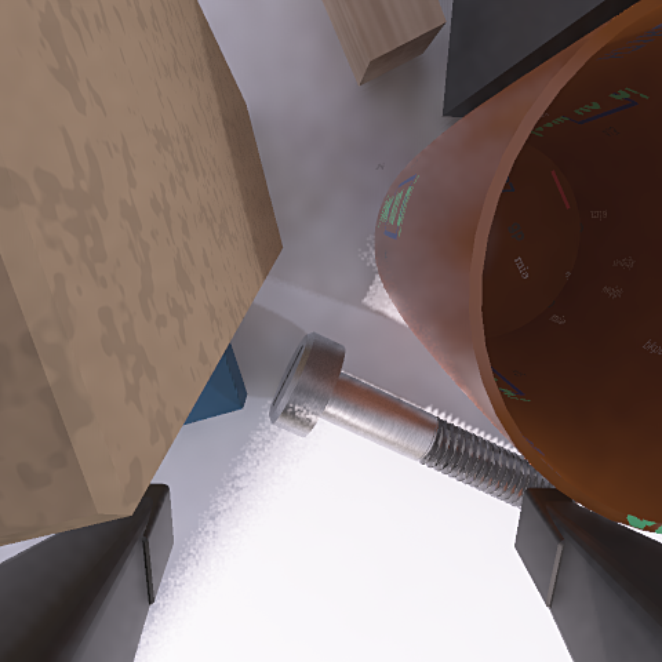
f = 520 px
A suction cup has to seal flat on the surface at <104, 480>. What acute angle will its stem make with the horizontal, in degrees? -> approx. 45 deg
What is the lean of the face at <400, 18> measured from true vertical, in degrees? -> approx. 90 deg
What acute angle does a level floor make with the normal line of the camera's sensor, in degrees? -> approx. 77 deg
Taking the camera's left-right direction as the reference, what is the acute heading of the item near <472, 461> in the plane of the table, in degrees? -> approx. 27 deg
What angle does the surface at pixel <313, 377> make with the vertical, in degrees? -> approx. 64 deg
